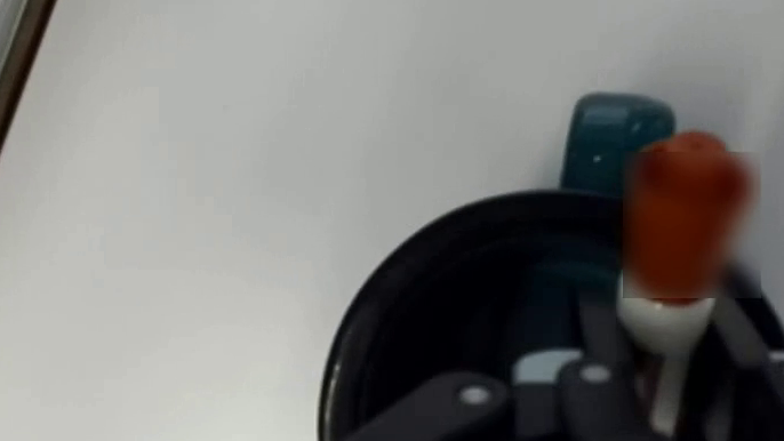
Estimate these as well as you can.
Prompt: how big is the orange cap at pixel (694, 183) lengthwise
A: 0.06 m
B: 0.03 m
Response: B: 0.03 m

